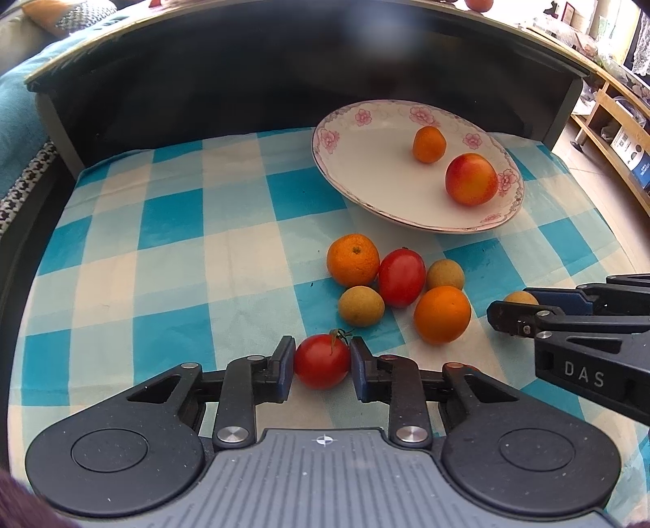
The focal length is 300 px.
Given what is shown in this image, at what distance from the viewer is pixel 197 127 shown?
264mm

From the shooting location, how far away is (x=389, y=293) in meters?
0.175

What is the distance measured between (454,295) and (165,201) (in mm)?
235

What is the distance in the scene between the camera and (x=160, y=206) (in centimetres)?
22.7

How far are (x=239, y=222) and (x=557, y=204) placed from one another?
0.311 m

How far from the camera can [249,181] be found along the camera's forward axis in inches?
9.74

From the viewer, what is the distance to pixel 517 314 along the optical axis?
0.464ft

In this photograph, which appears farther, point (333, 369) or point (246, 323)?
point (246, 323)

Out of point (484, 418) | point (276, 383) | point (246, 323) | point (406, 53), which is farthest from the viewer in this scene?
point (406, 53)

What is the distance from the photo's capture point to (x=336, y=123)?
0.829 ft

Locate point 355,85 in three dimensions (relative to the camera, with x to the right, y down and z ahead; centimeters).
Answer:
(3.2, -18.4, 25.4)

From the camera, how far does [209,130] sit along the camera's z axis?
0.271 meters

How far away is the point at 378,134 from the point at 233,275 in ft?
0.637

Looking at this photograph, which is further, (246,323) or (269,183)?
(269,183)

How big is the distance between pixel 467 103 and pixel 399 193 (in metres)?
0.171

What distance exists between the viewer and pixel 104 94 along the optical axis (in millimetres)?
198

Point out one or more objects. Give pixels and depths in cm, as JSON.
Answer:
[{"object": "small red tomato", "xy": [321, 360], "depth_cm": 13.8}]

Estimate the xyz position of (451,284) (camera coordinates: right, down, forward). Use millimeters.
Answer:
(80, 7, 177)
